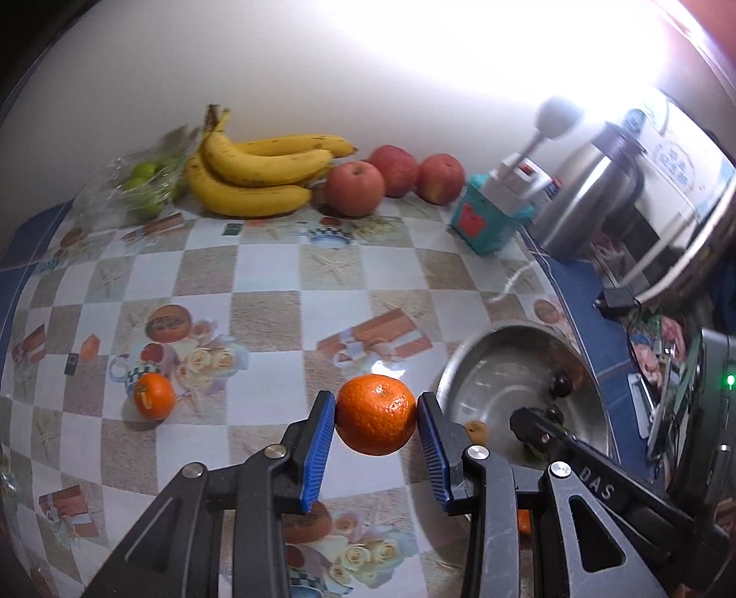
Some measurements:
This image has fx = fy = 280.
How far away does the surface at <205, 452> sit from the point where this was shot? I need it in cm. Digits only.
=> 17.3
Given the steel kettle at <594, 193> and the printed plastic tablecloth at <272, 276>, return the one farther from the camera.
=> steel kettle
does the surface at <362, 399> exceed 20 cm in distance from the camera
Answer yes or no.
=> no
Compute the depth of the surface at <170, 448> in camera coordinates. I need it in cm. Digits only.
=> 16.5
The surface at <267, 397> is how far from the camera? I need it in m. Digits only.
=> 0.208
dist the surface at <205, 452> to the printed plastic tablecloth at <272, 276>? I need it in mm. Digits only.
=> 172
